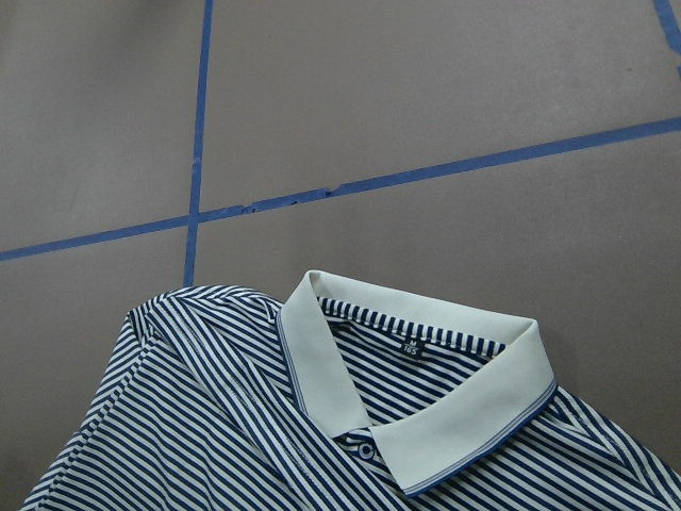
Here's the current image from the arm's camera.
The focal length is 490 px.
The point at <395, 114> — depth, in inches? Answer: 16.1 in or so.
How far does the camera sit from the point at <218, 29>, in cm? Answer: Close to 51.4 cm.
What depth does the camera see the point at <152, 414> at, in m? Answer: The depth is 0.368 m.
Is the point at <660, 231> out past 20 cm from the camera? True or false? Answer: true
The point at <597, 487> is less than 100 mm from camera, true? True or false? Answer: false
